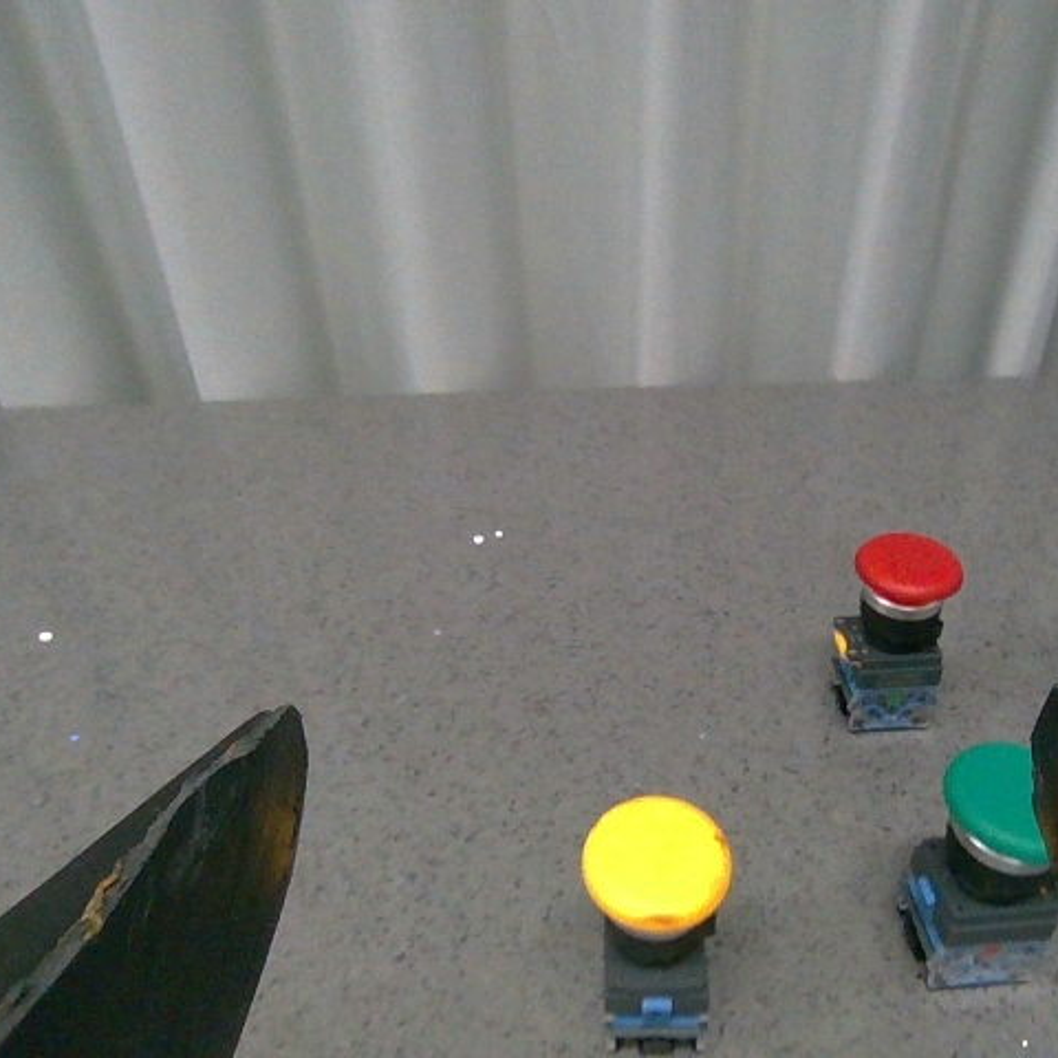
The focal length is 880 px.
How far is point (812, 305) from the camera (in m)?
0.62
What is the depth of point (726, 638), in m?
0.41
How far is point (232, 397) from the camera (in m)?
0.64
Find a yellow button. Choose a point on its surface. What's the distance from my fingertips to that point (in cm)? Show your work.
Where the fingertips would meet: at (649, 728), depth: about 10.2 cm
Yellow button: at (657, 865), depth: about 22.5 cm
Forward = object depth - fingertip depth = 22.5 - 10.2 = 12.3 cm
Right of the fingertips: about 1.3 cm
Down from the fingertips: about 6.1 cm
Straight-line distance = sqrt(forward^2 + right^2 + down^2) = sqrt(12.3^2 + 1.3^2 + 6.1^2) = 13.8 cm
